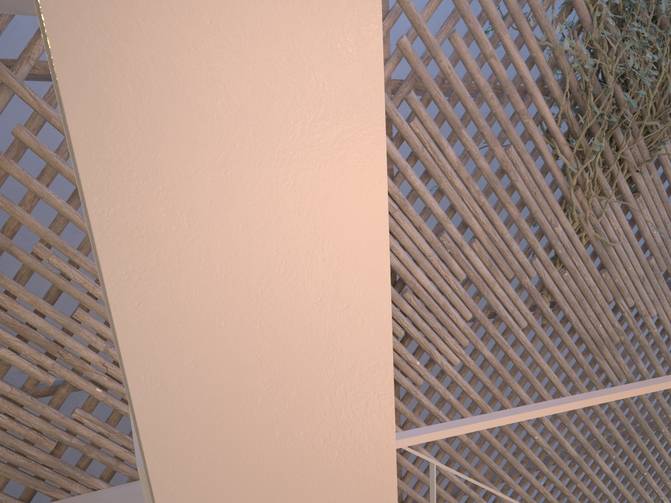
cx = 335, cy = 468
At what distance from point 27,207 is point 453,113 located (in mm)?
1325

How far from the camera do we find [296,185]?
267mm

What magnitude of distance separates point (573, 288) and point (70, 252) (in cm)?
191

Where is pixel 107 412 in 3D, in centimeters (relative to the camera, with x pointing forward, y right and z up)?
(311, -131, 32)

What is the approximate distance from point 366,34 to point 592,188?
92.4 inches

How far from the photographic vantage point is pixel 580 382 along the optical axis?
8.14 feet

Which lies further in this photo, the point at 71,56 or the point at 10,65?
the point at 10,65

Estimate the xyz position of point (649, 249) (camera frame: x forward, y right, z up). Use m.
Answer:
(2.43, 1.42, 0.99)

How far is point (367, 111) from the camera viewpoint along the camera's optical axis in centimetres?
27

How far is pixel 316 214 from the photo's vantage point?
0.90ft

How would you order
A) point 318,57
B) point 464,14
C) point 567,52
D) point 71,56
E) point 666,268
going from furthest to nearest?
point 666,268
point 567,52
point 464,14
point 318,57
point 71,56

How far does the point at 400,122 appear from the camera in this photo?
66.6 inches

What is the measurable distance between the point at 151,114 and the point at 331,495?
214mm

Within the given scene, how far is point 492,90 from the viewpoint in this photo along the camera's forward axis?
1.81 m

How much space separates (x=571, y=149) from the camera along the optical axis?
2.06 metres

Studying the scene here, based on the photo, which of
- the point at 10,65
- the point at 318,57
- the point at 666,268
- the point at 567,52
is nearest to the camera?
the point at 318,57

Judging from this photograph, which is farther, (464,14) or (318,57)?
(464,14)

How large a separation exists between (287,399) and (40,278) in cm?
303

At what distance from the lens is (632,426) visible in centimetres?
288

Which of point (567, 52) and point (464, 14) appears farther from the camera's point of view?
point (567, 52)

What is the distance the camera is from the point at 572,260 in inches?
87.9

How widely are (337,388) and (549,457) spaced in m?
2.58

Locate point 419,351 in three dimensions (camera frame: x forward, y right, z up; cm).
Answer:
(208, 32, 45)
